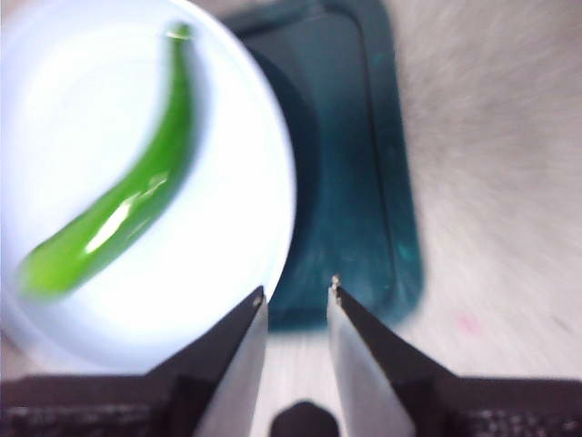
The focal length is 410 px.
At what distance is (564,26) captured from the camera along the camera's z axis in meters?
0.160

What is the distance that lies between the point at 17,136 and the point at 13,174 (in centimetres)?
2.3

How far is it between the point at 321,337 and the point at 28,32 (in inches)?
8.91

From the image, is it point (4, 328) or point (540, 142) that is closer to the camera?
point (540, 142)

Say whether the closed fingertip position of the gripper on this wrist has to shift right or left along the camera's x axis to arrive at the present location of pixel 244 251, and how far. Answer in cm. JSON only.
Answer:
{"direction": "left", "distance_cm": 2.8}

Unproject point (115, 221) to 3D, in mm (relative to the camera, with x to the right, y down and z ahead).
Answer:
(-90, 2, 202)

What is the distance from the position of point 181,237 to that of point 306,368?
0.312ft

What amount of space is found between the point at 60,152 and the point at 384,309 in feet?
0.646

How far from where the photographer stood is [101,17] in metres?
0.213

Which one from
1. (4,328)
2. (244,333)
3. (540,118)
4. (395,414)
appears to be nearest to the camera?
(395,414)

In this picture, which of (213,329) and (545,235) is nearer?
(213,329)

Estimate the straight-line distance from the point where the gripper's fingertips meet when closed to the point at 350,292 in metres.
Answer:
0.077

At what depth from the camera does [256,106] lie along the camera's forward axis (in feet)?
0.586

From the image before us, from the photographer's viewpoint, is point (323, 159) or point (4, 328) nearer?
point (323, 159)

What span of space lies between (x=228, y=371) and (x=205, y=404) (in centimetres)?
1.3

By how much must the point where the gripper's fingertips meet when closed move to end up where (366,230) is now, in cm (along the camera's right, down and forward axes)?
(3.1, -2.3, 6.8)

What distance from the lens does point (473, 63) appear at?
0.564ft

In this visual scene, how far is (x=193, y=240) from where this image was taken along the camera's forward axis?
21.9 cm

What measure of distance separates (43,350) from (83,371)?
2.8 cm

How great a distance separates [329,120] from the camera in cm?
19.2

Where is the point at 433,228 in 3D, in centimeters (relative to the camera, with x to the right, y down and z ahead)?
(6.1, 0.5, 18.4)

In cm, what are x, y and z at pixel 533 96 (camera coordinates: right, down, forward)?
(9.5, -4.9, 16.7)

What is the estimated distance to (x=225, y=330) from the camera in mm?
97

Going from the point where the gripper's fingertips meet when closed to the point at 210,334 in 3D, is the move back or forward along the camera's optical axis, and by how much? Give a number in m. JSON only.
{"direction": "back", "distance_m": 0.027}

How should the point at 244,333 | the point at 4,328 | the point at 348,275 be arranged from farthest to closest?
the point at 4,328 > the point at 348,275 > the point at 244,333

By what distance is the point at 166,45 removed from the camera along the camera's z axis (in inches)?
7.67

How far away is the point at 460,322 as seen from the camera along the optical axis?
185 mm
